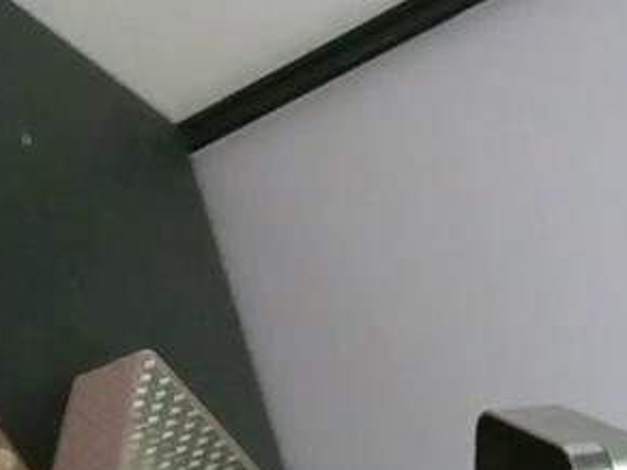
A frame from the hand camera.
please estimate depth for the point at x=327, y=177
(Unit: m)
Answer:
0.913 m.
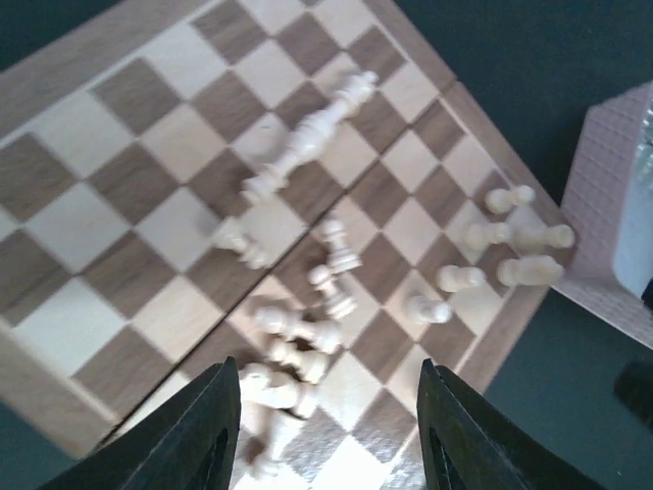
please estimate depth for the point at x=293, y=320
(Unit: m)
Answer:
0.190 m.
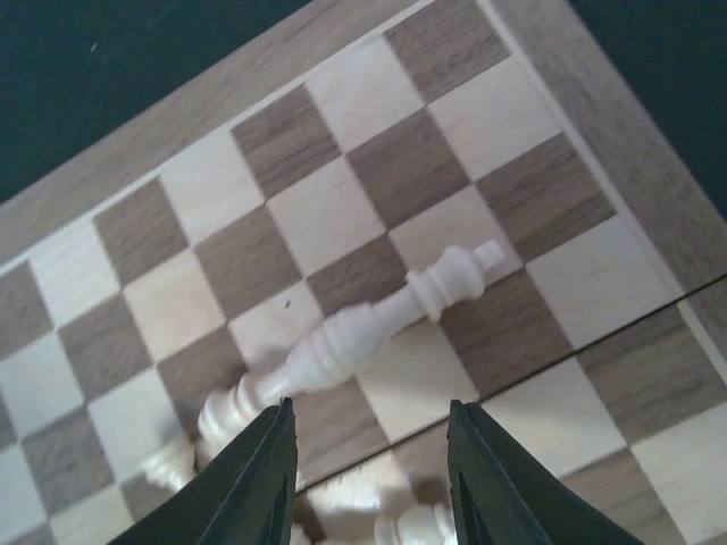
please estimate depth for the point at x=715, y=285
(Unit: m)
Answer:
0.123 m.
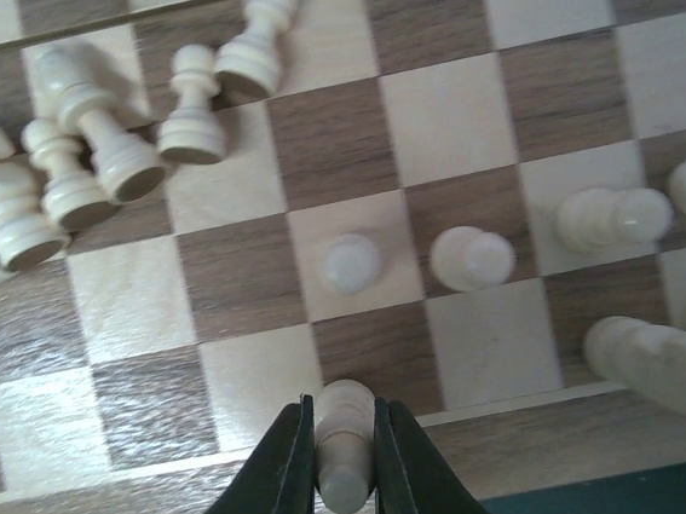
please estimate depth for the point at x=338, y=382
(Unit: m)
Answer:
0.123 m.
